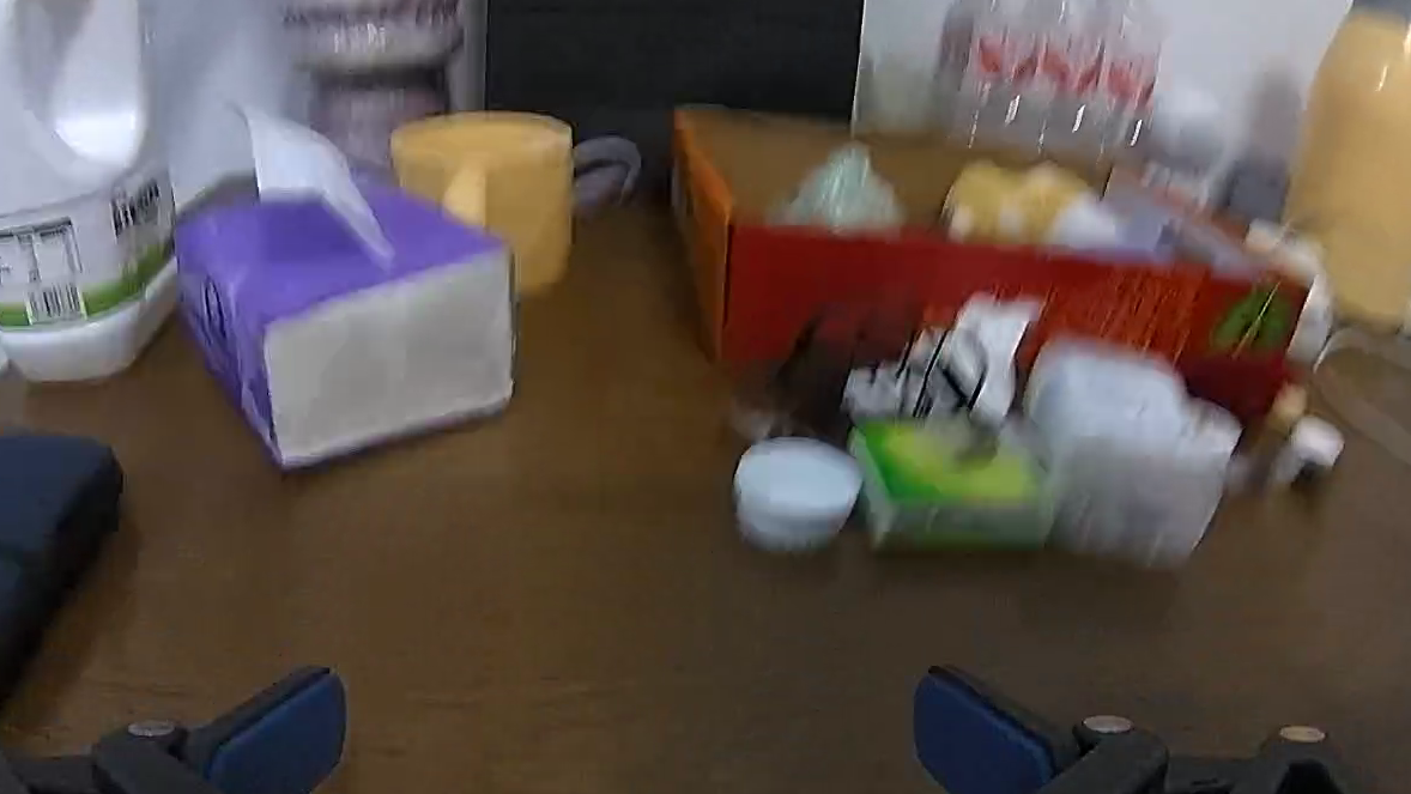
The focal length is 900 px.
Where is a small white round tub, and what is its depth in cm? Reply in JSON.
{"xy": [799, 492], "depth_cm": 28.4}
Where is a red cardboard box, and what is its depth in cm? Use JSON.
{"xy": [937, 286], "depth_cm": 36.6}
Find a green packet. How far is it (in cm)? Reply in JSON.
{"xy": [955, 484], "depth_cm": 28.7}
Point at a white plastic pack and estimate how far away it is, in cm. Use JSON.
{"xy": [1134, 460], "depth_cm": 27.3}
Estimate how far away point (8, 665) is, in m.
0.205
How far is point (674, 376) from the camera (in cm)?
38.4
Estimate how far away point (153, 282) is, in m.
0.378
